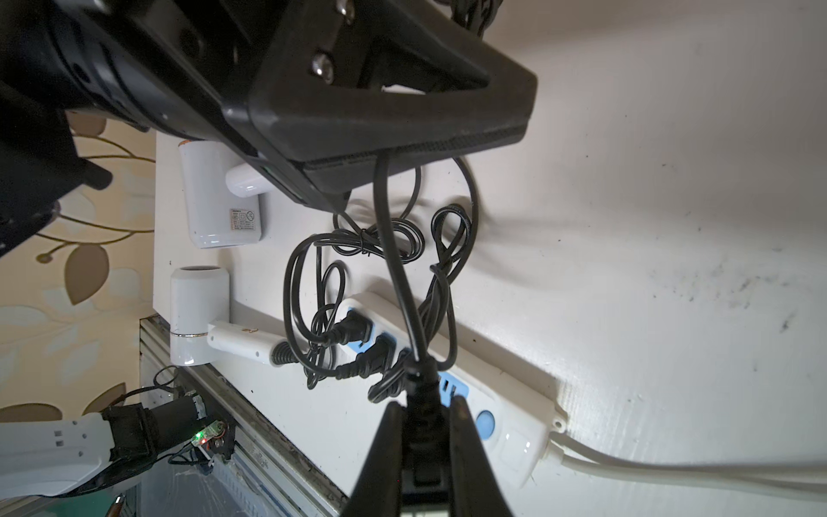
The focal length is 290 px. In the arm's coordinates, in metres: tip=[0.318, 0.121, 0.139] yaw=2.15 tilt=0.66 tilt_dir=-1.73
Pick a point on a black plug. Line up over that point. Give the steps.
Black plug: pixel (422, 416)
Where the gripper would land: (421, 418)
Offset right in the image ≈ 0.004 m
Offset up in the image ≈ 0.004 m
Image right, in the arm's axes = (cos(yaw), sin(yaw)) = (cos(2.15), sin(2.15)) = (-0.547, 0.837)
Image up, in the arm's axes = (-sin(yaw), cos(yaw)) = (-0.837, -0.547)
Move = offset right × image right + offset up × image up = 0.004 × (-0.547, 0.837) + 0.004 × (-0.837, -0.547) = (-0.006, 0.001) m
Target = tip + move = (0.318, 0.121) + (-0.006, 0.001) = (0.312, 0.122) m
Distance to move = √((-0.006)² + 0.001²) = 0.006 m
Lined up already (within 0.02 m)? 0.006 < 0.02, so yes
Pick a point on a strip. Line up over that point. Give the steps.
Strip: pixel (506, 430)
Where the gripper would land: (421, 418)
Offset right in the image ≈ 0.003 m
Offset up in the image ≈ -0.059 m
Image right, in the arm's axes = (cos(yaw), sin(yaw)) = (cos(2.15), sin(2.15)) = (-0.547, 0.837)
Image up, in the arm's axes = (-sin(yaw), cos(yaw)) = (-0.837, -0.547)
Move = offset right × image right + offset up × image up = 0.003 × (-0.547, 0.837) + (-0.059) × (-0.837, -0.547) = (0.048, 0.035) m
Target = tip + move = (0.318, 0.121) + (0.048, 0.035) = (0.366, 0.156) m
Distance to move = √(0.048² + 0.035²) = 0.059 m
Lined up already (within 0.02 m)? 0.059 ≥ 0.02, so no
